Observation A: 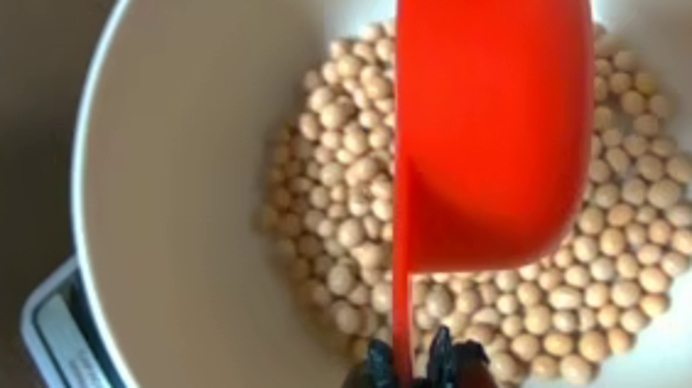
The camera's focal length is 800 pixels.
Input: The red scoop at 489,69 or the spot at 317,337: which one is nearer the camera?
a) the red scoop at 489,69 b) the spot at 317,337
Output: a
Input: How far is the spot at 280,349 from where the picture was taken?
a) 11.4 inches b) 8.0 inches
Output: b
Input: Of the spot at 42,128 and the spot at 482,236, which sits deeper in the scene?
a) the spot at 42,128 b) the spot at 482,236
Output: a
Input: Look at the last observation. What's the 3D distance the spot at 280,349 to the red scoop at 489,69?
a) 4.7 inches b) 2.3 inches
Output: a
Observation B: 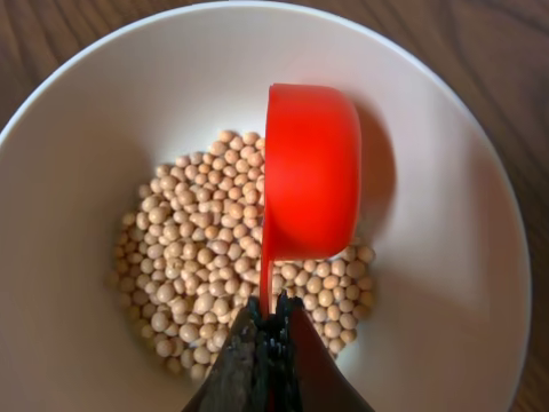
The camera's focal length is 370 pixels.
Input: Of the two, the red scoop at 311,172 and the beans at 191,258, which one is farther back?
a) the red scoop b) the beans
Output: b
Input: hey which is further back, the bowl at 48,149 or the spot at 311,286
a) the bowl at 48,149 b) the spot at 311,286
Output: b
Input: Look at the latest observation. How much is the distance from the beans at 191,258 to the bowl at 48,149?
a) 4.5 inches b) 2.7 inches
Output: b
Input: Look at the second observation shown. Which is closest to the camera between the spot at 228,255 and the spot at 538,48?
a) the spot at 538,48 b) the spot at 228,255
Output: b
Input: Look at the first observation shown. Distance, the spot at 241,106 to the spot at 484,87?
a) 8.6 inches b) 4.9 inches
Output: b
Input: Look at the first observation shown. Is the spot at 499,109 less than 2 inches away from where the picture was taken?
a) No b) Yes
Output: a
